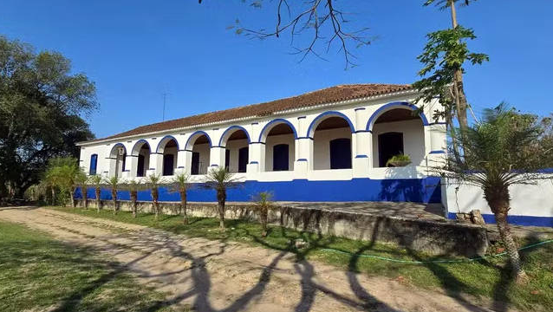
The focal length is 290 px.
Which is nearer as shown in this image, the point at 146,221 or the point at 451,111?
the point at 451,111

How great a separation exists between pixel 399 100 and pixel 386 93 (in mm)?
533

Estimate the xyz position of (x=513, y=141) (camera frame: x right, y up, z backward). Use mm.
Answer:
(3279, 195, -3967)

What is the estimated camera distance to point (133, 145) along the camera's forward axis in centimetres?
1843

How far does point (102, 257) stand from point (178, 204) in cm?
602

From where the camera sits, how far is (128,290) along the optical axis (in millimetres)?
3795

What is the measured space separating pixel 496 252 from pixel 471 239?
1.30ft

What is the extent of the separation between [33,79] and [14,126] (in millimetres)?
3249

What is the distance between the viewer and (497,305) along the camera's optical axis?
3.37 meters

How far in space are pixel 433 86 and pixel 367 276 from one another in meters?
6.02

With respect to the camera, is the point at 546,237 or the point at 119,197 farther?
the point at 119,197

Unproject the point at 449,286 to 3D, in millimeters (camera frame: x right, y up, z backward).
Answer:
(2360, -1781, -3904)

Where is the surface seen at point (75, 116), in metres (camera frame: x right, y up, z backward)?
(-15.26, 2.98, -22.40)

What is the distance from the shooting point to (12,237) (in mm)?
8024

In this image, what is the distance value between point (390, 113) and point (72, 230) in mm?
12200

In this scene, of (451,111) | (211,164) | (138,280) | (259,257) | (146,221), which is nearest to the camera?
(138,280)

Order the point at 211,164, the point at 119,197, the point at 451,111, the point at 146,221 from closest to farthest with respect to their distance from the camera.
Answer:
the point at 451,111, the point at 146,221, the point at 211,164, the point at 119,197

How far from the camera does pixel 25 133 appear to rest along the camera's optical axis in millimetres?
19930

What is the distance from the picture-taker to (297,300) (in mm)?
3512

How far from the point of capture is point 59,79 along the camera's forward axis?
783 inches

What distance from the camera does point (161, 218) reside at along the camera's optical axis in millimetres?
11201

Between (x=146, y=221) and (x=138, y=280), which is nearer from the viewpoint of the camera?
(x=138, y=280)

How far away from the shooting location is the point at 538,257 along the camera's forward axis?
4258 millimetres
